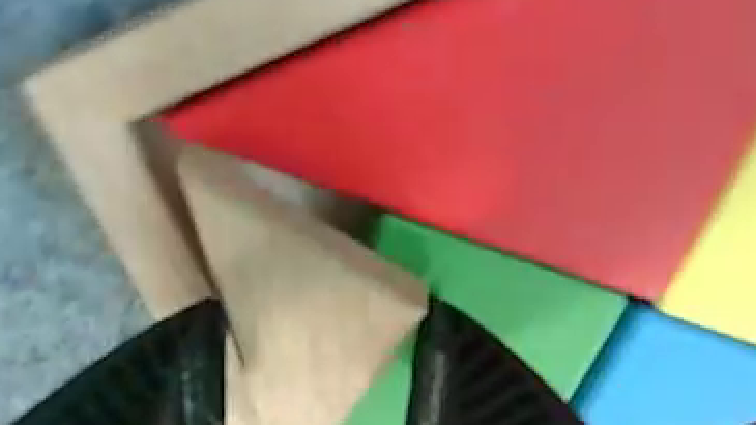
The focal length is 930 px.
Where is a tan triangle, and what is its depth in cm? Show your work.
Location: (322, 312)
Opposite edges: (231, 316), (393, 265)
Apparent span = √((393 − 231)² + (316 − 265)²) = 170 px
Actual span ≈ 2.2 cm
Depth = focal length × actual span / apparent span = 930 × 2.2 / 170 = 12.0 cm
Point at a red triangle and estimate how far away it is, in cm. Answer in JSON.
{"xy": [556, 112], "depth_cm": 11.2}
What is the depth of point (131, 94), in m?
0.111
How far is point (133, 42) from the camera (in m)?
0.109
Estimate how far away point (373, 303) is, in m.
0.114
